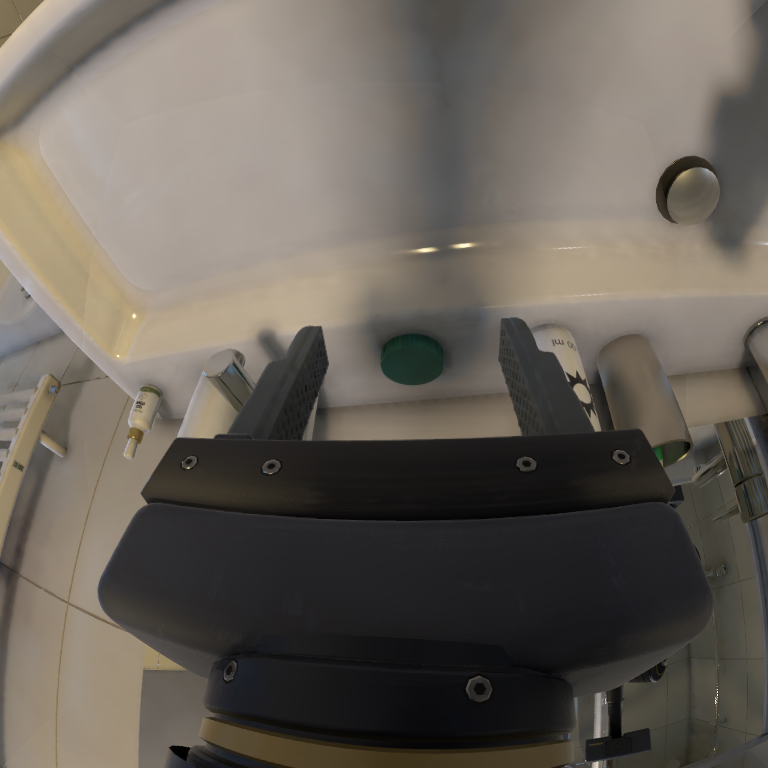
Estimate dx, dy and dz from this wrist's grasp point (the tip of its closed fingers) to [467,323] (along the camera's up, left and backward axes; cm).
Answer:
(3.3, -5.9, -15.5)

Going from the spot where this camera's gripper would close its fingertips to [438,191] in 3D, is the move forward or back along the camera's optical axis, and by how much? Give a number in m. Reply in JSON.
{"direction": "forward", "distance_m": 0.119}

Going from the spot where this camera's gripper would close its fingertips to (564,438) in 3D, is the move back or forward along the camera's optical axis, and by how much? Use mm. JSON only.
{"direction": "back", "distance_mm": 89}

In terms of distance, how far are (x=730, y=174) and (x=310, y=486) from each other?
0.416 metres

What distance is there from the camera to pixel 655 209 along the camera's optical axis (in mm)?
263

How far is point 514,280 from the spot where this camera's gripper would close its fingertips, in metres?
0.186

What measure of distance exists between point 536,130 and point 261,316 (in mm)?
288

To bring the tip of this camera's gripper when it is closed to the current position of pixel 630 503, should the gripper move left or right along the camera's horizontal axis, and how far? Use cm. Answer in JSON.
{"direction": "right", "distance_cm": 3.4}

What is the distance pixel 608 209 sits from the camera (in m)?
0.274

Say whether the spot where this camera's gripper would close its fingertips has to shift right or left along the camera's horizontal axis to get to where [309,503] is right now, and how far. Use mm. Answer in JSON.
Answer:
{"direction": "left", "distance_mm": 25}

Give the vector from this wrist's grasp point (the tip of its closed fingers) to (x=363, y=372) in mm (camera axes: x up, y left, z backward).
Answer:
(-7, 32, -217)

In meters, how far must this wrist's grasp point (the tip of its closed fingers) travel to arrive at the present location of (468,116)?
0.193

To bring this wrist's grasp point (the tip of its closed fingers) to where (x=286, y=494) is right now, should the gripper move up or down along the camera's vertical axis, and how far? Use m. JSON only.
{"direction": "down", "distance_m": 0.039}

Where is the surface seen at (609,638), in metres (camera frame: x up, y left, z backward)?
(-0.036, -0.032, -0.039)

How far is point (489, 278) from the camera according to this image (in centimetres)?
31.0

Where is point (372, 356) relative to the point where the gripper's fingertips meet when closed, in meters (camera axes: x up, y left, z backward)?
(0.008, 0.023, -0.196)

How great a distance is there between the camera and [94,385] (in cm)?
58.6

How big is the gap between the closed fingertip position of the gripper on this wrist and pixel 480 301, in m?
0.165

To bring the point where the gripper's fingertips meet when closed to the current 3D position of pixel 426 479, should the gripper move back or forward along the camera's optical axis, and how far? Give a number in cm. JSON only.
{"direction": "back", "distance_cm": 9.3}

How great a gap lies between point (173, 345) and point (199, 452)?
0.343 m
